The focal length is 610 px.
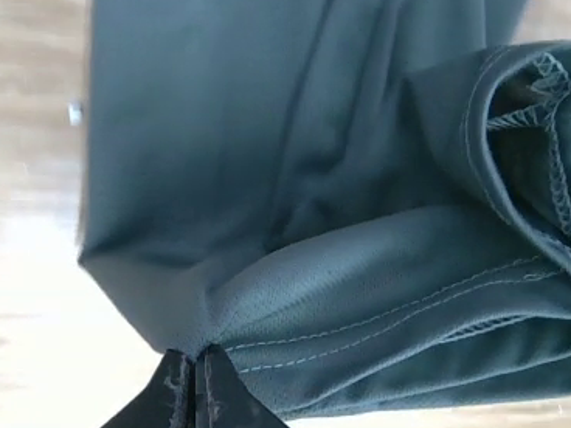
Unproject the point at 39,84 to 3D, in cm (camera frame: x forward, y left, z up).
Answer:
(22.1, 9.1, 4.8)

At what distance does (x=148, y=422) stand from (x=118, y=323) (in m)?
0.183

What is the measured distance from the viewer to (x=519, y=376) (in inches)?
7.20

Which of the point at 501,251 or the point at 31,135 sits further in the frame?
the point at 31,135

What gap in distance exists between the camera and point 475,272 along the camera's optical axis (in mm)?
173

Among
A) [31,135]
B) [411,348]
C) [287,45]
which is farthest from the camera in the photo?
[287,45]

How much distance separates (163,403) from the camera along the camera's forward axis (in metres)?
0.097

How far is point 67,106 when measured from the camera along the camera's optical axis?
22.7 centimetres

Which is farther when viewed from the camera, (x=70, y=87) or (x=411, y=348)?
(x=70, y=87)

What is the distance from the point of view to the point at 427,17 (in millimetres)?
260

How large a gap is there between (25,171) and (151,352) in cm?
10.0

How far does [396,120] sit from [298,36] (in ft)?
0.166

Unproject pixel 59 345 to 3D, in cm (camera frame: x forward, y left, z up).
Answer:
(25.5, 9.9, -5.7)

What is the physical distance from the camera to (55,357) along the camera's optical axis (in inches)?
10.08

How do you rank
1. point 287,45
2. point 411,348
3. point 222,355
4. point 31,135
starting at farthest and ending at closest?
point 287,45, point 31,135, point 411,348, point 222,355

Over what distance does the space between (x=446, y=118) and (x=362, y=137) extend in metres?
0.076

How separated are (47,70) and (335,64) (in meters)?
0.111

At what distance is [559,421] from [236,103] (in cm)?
29.0

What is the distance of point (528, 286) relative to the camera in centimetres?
16.9

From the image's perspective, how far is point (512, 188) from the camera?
185 mm

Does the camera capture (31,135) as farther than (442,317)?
Yes

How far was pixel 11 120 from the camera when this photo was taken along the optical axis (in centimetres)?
22.1

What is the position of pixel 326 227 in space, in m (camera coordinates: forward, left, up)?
(0.255, -0.016, -0.006)
